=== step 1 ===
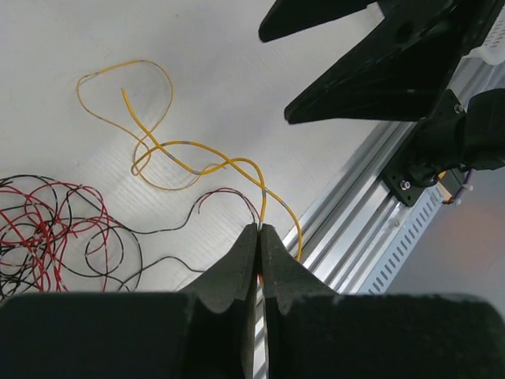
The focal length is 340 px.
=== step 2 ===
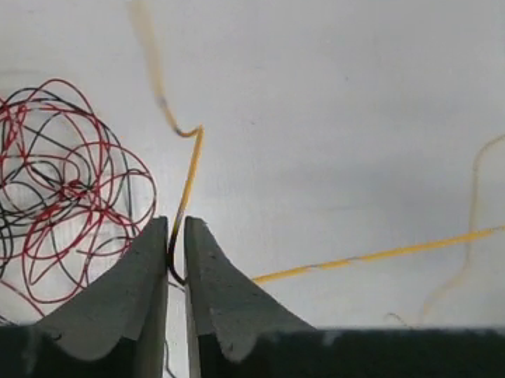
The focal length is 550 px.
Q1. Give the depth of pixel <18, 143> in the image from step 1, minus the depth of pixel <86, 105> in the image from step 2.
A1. -5.2 centimeters

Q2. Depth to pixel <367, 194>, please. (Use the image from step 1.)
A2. 45.7 centimeters

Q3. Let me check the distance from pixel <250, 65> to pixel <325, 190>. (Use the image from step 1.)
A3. 17.5 centimeters

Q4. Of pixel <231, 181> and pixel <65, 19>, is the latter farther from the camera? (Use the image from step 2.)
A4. no

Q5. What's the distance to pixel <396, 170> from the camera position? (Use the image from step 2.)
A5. 48.5 centimeters

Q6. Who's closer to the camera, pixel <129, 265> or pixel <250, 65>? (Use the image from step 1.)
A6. pixel <129, 265>

